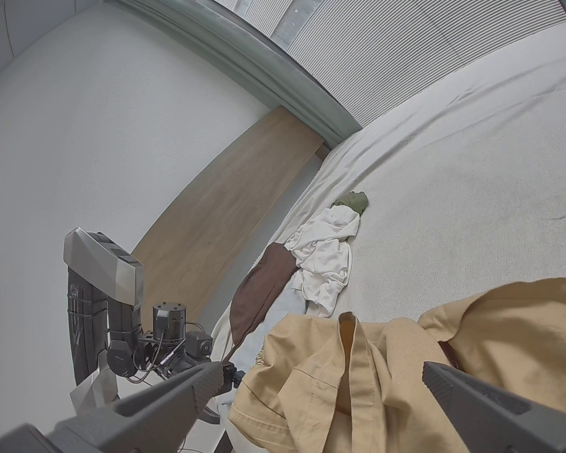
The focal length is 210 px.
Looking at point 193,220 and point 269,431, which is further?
point 193,220

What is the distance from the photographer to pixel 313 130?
1.403 meters

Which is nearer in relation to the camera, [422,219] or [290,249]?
[422,219]

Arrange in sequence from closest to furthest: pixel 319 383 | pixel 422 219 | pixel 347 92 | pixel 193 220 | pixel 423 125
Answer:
1. pixel 319 383
2. pixel 422 219
3. pixel 423 125
4. pixel 193 220
5. pixel 347 92

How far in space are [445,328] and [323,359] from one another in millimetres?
107

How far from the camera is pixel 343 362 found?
0.489ft

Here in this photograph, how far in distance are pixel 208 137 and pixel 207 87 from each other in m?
0.411

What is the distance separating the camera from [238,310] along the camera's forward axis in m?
0.608

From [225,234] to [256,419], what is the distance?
0.898m

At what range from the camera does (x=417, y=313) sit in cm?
20.3

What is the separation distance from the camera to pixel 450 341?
0.355 ft

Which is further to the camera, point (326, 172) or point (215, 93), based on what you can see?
point (215, 93)

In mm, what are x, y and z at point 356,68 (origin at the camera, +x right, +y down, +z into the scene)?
(378, -917, 1050)

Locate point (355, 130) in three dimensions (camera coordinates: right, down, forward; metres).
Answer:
(0.426, -0.606, 1.243)

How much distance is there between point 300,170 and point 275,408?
122.3 centimetres

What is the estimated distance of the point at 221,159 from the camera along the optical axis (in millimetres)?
1126

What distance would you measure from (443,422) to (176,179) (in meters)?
1.211

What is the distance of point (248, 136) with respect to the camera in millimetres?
1224

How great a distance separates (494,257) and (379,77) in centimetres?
125.0

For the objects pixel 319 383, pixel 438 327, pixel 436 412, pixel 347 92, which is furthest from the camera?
pixel 347 92

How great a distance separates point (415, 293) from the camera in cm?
22.6

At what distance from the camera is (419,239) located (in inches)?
10.98

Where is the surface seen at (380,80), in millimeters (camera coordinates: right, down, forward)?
(504, -837, 1012)
